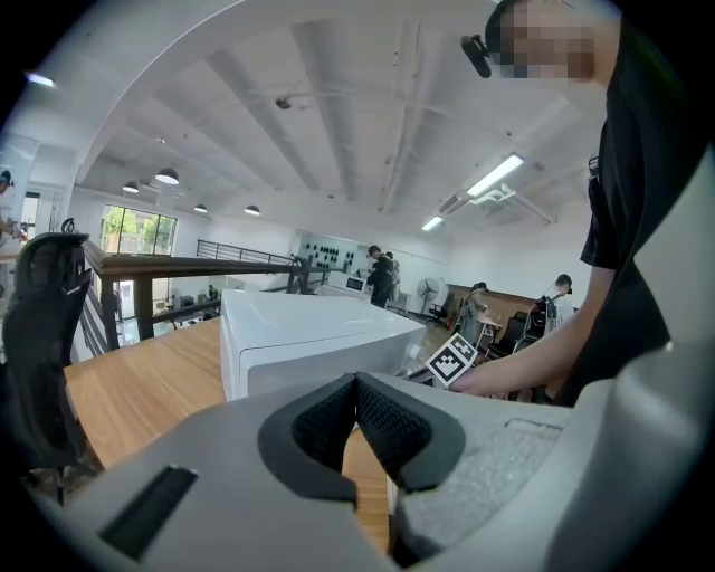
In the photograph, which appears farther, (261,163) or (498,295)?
(261,163)

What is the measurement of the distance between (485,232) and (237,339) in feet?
17.92

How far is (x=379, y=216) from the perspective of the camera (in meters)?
5.34

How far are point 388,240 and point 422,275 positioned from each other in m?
1.62

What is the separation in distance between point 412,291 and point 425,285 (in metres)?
0.45

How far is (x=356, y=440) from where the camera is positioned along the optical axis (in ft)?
1.03

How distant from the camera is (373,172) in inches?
145.51

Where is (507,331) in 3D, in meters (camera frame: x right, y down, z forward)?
(2.916, 0.840, 2.562)

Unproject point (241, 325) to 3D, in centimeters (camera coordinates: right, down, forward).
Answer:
(-15.9, 5.3, 20.8)

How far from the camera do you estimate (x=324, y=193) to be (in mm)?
5221

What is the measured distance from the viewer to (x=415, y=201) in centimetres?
443.2

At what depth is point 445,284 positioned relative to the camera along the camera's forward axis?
17.550 ft

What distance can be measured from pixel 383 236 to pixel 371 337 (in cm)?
546.3

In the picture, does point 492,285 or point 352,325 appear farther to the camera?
point 492,285

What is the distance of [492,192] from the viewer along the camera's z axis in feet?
6.50

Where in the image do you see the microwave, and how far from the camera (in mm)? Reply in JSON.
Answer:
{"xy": [303, 336], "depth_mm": 232}

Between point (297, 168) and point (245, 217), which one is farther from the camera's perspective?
point (245, 217)

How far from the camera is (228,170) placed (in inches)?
154.82
